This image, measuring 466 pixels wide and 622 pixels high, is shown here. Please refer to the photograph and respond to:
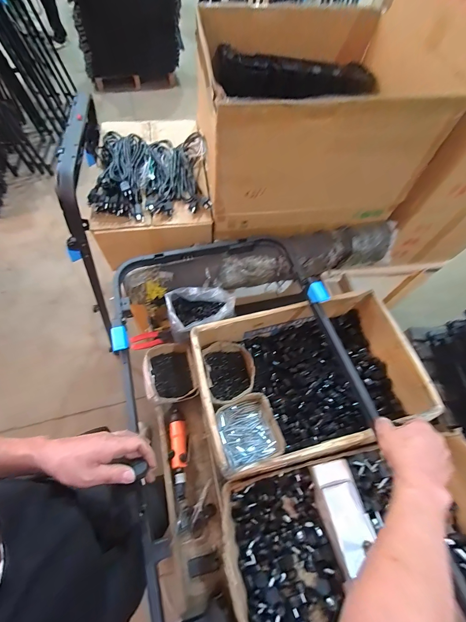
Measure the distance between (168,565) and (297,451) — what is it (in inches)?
28.66

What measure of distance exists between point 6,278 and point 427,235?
2.19 metres

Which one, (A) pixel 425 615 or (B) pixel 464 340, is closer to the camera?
(A) pixel 425 615

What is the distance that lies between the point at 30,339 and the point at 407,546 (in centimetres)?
189.1

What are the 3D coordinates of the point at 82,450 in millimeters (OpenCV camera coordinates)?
(-228, 211, 391)

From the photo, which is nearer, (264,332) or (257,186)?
(257,186)

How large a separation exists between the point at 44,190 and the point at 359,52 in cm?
220.2

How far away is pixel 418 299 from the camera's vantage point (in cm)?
219.5

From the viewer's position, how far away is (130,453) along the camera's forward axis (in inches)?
17.04

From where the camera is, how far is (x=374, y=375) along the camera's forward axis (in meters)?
0.78

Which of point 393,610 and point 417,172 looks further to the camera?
point 417,172

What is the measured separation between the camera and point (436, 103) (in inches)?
24.14

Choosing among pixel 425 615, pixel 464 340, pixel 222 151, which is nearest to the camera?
pixel 425 615

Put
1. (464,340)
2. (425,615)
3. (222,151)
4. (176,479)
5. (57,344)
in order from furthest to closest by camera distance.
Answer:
(57,344) > (464,340) > (176,479) > (222,151) > (425,615)

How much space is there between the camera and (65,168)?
67.7cm

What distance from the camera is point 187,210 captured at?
0.80 m

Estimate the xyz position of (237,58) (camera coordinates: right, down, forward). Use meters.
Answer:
(0.007, -0.697, 0.784)

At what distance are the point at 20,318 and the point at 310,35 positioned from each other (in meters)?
1.92

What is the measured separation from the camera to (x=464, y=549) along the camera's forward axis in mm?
628

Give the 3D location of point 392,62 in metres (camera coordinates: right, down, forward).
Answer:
(0.465, -0.729, 0.854)

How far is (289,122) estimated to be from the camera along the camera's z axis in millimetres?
576

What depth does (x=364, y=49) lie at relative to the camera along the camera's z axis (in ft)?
3.00

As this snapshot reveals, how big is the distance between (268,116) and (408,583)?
0.72 metres
